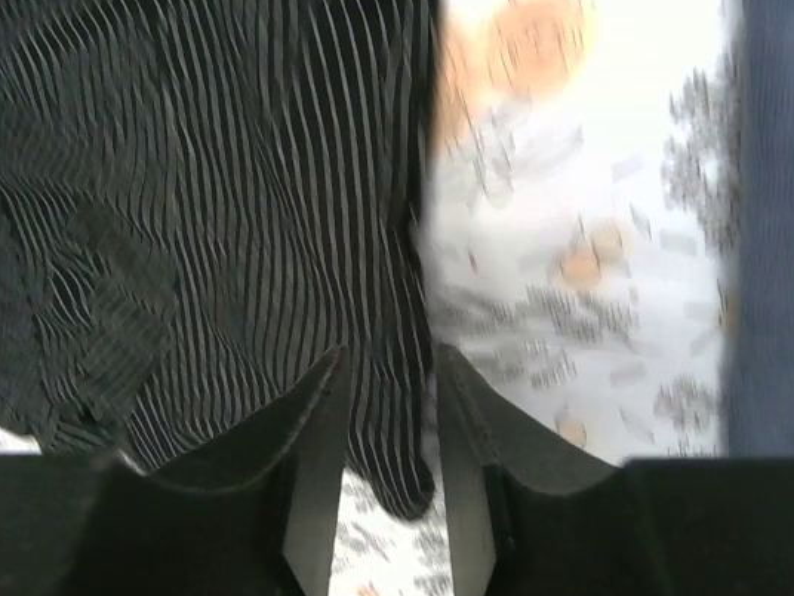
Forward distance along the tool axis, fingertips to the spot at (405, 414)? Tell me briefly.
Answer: Roughly 2.0 cm ahead of the tips.
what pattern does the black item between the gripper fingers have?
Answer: thin light stripes
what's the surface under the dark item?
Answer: It's lying on a whitish surface with a floral print in orange and grey.
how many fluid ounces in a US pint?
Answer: 16 fluid ounces
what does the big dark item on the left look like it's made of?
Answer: It looks like soft woven or knit fabric.
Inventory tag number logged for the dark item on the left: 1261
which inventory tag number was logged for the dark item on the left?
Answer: Its logged inventory tag number is 1261.
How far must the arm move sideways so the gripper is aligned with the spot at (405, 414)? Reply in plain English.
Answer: 0.4 cm right to line up with the spot at (405, 414).
